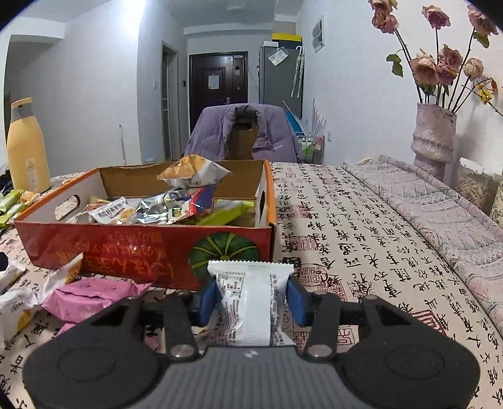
**Question:** I want to know how far the white snack packet is from the camera. Answer in a sentence.
**Answer:** I'd estimate 11.6 cm.

**Question:** Which is the more faraway one, the gold bag or the red box? Answer in a sentence.
**Answer:** I'd go with the gold bag.

**Question:** how long is the thing, the gold bag
Answer in a sentence.
**Answer:** It comes to about 7.9 cm.

